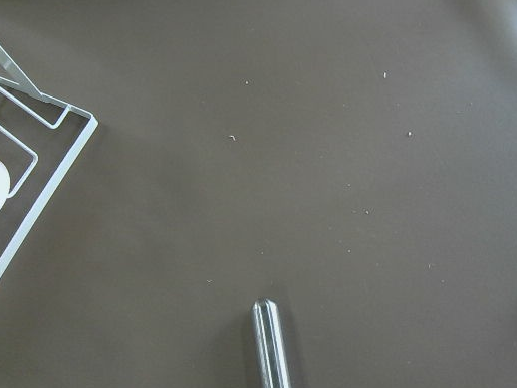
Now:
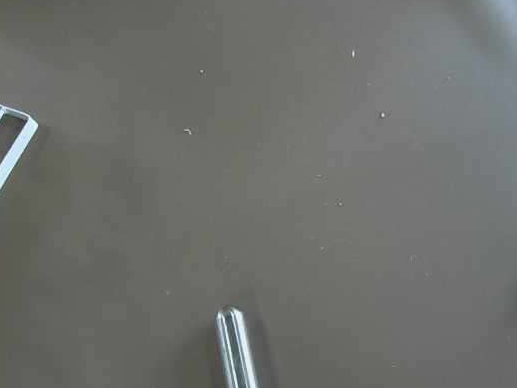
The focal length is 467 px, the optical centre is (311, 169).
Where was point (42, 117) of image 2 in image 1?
[103, 115]
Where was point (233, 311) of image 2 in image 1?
[268, 302]
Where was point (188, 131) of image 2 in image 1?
[232, 137]
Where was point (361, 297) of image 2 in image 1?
[383, 297]
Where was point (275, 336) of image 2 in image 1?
[304, 327]
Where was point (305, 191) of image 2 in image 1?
[336, 198]
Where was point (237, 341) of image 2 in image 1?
[271, 329]
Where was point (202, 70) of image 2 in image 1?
[247, 82]
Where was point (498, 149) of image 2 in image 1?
[514, 171]
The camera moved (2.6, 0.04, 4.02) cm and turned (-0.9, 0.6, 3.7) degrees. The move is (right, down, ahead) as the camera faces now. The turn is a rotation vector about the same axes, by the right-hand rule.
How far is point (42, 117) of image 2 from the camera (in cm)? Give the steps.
In image 1: (103, 115)
Lens distortion: small
Corrected for the turn = (103, 115) rotated by (0.9, -0.6, -3.7) degrees = (93, 121)
Disparity in x = 93 - 42 = 51 px
Pixels from centre = 93 - 311 = -218 px
Depth = (focal length × move right - pixels from centre × move ahead) / disparity = (467 × 2.6 - (-218) × 4.02) / 51 = (1214.2 - (-876.36)) / 51 = 2090.56 / 51 = 41.0 cm
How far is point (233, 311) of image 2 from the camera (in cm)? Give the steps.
In image 1: (268, 302)
Lens distortion: small
Corrected for the turn = (268, 302) rotated by (0.9, -0.6, -3.7) degrees = (272, 297)
Disparity in x = 272 - 233 = 39 px
Pixels from centre = 272 - 311 = -39 px
Depth = (focal length × move right - pixels from centre × move ahead) / disparity = (467 × 2.6 - (-39) × 4.02) / 39 = (1214.2 - (-156.78)) / 39 = 1370.98 / 39 = 35.2 cm
